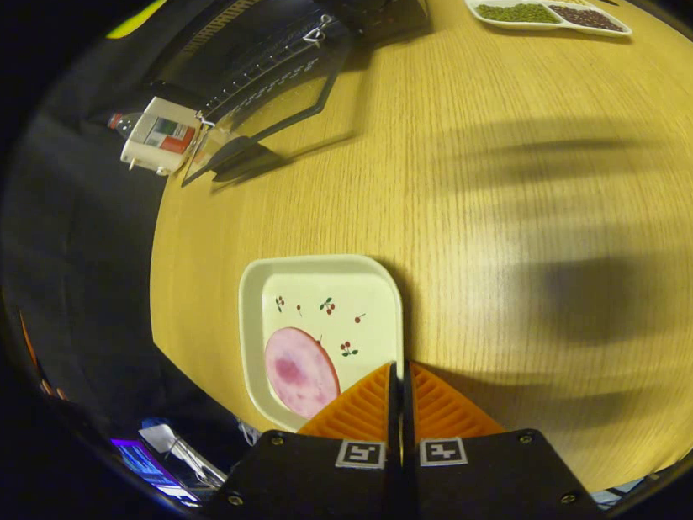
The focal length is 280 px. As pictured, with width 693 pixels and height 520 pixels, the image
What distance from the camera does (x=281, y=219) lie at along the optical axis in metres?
0.221

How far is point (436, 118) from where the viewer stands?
5.76 inches

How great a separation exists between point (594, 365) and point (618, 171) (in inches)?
4.58

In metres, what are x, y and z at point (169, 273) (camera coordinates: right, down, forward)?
(-0.330, 0.029, 0.416)

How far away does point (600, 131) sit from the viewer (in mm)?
80

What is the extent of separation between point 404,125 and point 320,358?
18.8cm

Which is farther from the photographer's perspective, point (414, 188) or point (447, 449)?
point (414, 188)

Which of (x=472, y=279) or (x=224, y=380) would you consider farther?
(x=224, y=380)

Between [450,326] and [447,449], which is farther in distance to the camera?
[450,326]

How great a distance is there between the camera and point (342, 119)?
0.648 ft

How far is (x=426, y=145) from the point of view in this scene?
14.9 centimetres

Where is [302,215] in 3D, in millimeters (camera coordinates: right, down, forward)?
(-35, -38, 205)

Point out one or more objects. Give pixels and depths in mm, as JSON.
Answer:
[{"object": "square plate", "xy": [319, 284], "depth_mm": 180}]

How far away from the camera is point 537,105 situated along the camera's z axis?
10.4 cm

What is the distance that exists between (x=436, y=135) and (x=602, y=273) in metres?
0.133

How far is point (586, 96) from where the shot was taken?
0.267ft

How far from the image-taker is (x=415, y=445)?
2.57 inches

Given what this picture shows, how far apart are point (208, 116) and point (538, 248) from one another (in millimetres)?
389
